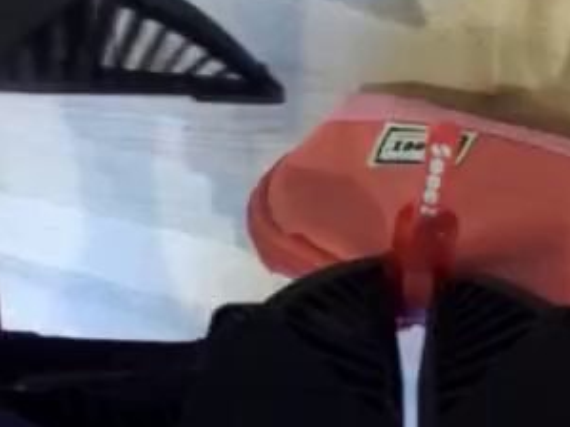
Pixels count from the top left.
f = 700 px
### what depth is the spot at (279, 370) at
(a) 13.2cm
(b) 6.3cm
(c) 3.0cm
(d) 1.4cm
(a)

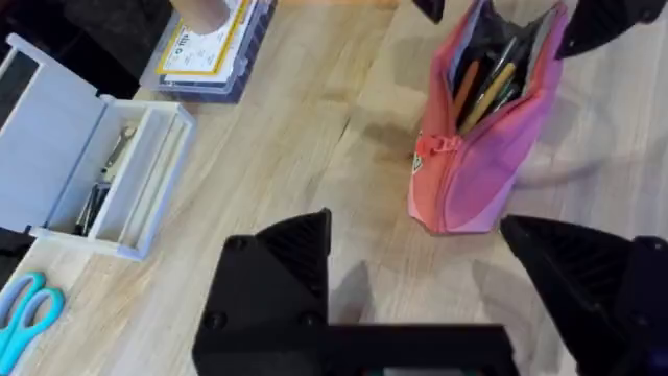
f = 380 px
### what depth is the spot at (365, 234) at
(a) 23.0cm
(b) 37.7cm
(b)

